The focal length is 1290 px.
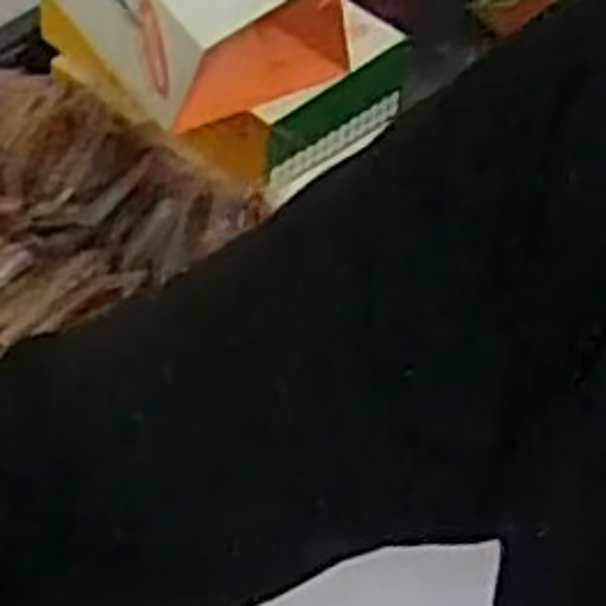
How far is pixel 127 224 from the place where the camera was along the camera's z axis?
64.2 cm

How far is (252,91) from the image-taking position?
2.099 feet

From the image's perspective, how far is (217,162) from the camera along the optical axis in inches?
26.65

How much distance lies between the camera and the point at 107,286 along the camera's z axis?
614 mm

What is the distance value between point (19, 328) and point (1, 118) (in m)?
0.145

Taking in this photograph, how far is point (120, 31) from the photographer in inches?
25.89

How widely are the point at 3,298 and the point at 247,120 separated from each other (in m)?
0.157

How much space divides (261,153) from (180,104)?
7.8cm

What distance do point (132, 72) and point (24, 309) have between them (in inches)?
6.08

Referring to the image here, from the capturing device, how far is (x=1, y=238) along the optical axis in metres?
0.626

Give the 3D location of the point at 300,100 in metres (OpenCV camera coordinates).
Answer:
(-0.001, -0.106, 0.666)

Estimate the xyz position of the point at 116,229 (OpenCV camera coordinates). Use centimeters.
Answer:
(-9.3, -3.7, 64.0)

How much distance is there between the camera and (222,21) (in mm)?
598

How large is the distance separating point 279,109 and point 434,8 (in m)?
0.252

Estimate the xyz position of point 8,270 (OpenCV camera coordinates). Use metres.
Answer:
(-0.142, -0.016, 0.615)

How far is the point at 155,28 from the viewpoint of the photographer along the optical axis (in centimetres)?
61.9

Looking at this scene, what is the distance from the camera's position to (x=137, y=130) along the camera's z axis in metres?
0.682
